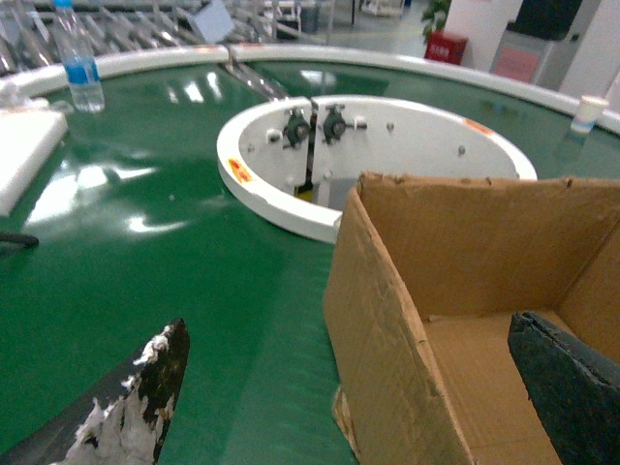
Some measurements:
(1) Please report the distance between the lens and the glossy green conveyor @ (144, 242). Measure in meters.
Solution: Looking through the camera, the glossy green conveyor @ (144, 242) is about 0.542 m away.
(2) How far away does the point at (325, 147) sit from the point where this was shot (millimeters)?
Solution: From where the picture was taken, the point at (325, 147) is about 1009 mm away.
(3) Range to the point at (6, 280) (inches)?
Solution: The point at (6, 280) appears at a camera distance of 18.2 in.
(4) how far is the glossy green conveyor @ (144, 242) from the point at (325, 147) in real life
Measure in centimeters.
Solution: A straight line from the point at (325, 147) to the glossy green conveyor @ (144, 242) would be 58.7 cm long.
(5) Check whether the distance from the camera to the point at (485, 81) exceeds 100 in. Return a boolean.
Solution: false
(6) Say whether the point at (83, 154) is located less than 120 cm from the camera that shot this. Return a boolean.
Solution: true
